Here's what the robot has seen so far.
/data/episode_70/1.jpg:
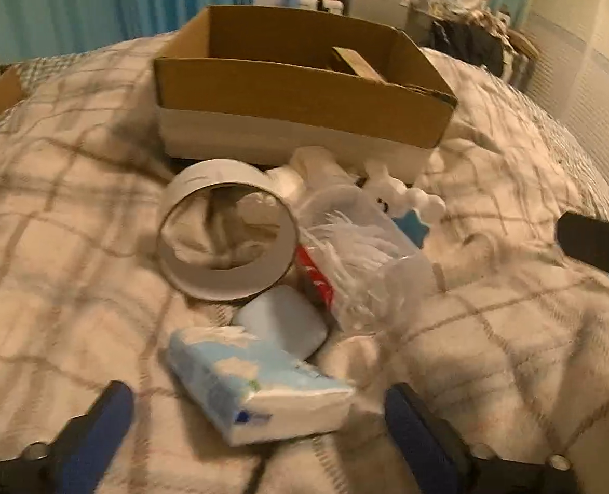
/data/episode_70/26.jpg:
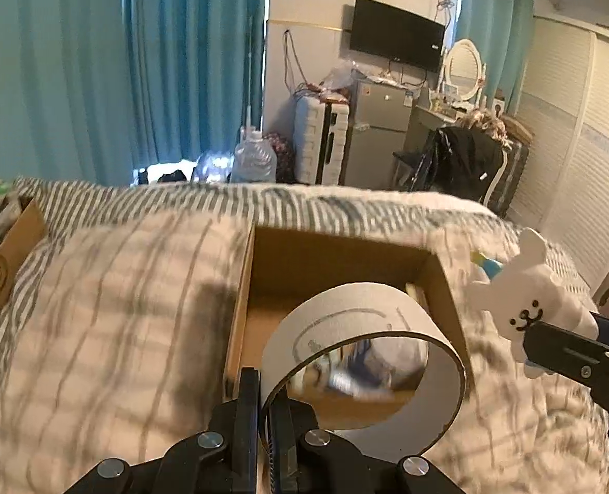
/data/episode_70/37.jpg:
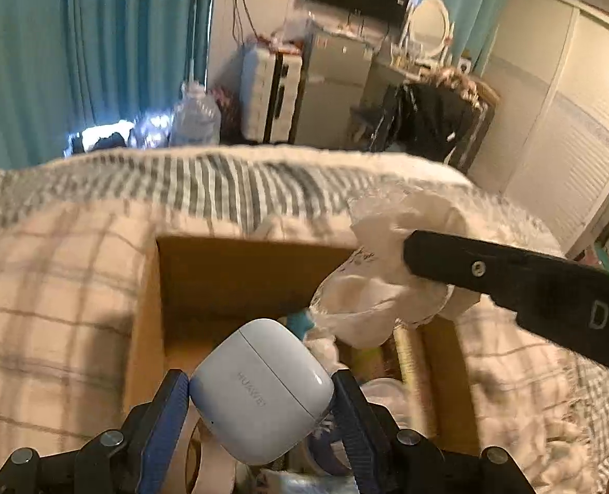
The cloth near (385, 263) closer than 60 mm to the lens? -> Nope.
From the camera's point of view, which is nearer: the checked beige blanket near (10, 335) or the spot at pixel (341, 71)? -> The checked beige blanket near (10, 335).
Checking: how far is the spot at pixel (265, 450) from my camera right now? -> 90 mm.
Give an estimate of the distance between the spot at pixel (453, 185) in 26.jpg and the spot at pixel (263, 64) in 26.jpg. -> 1402 mm.
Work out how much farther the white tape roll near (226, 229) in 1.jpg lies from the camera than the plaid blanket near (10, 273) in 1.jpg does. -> 108 mm.
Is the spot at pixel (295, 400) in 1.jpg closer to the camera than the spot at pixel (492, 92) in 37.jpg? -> Yep.
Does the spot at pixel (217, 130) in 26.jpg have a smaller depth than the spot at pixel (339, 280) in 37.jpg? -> Nope.
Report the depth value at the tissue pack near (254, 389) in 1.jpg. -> 91 mm.
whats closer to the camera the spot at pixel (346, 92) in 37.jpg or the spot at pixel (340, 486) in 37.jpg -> The spot at pixel (340, 486) in 37.jpg.
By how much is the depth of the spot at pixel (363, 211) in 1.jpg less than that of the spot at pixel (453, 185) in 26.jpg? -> 1207 mm.
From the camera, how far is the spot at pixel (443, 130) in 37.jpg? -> 1318 mm.
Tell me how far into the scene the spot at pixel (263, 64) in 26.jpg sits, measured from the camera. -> 1875 mm.
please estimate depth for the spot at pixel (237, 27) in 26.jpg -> 1636 mm.
